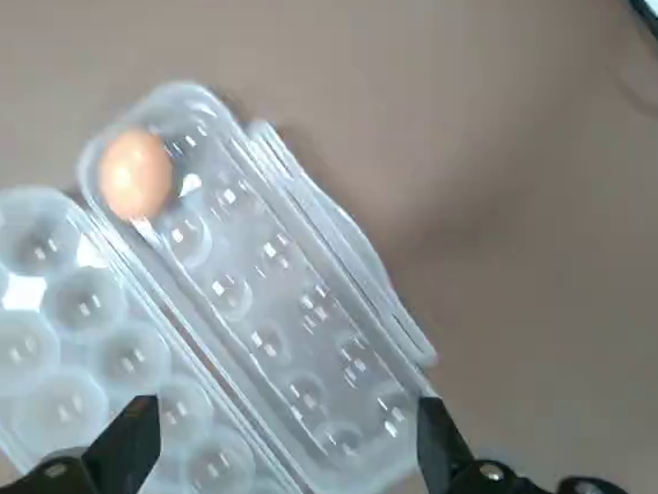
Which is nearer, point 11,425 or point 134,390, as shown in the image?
point 11,425

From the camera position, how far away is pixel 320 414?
0.32 m

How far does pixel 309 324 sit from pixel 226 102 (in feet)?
0.53

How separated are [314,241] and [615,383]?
244 millimetres

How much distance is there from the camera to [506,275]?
322 mm

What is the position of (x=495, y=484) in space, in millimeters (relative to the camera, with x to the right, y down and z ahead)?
(34, 49, 92)

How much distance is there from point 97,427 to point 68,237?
125 millimetres

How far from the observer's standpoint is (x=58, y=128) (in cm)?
30.0

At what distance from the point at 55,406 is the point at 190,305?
0.338 ft

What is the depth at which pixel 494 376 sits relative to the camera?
32.6 centimetres

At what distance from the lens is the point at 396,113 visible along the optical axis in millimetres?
310

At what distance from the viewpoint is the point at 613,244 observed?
32.4 centimetres

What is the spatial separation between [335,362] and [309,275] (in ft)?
0.21

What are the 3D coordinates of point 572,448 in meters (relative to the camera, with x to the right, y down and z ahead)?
(0.180, 0.149, 0.332)

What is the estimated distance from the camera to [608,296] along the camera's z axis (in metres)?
0.33

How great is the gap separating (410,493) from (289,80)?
1.009 ft

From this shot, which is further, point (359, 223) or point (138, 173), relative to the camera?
point (359, 223)

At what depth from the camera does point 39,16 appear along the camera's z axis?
295 millimetres

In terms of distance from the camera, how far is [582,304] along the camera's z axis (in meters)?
0.33

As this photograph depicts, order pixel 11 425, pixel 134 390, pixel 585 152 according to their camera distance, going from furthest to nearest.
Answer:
pixel 585 152
pixel 134 390
pixel 11 425

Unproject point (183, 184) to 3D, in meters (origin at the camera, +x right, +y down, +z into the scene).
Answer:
(-0.099, -0.042, 0.304)

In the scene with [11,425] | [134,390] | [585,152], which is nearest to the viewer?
[11,425]

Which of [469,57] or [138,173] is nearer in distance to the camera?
[138,173]
